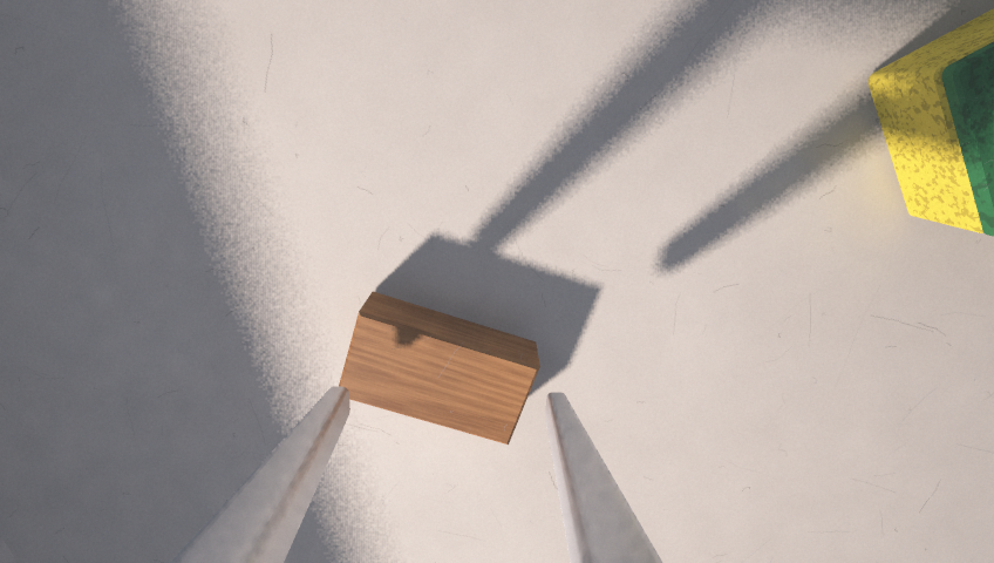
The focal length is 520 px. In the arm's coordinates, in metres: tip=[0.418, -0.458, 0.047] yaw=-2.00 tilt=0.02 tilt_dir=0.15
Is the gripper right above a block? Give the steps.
Block: at (438, 368)
Spot straight below the gripper: (452, 379)
Offset right in the image ≈ -0.005 m
Offset up in the image ≈ 0.004 m
Image right, in the arm's axes = (cos(yaw), sin(yaw)) = (cos(-2.00), sin(-2.00)) = (-0.416, -0.909)
Image up, in the arm's axes = (-sin(yaw), cos(yaw)) = (0.909, -0.416)
Move = offset right × image right + offset up × image up = -0.005 × (-0.416, -0.909) + 0.004 × (0.909, -0.416) = (0.006, 0.003) m
Target = tip + move = (0.418, -0.458) + (0.006, 0.003) = (0.424, -0.455) m
Length of the move = √(0.006² + 0.003²) = 0.007 m
Lined up (within 0.02 m)? 0.007 < 0.02, so yes
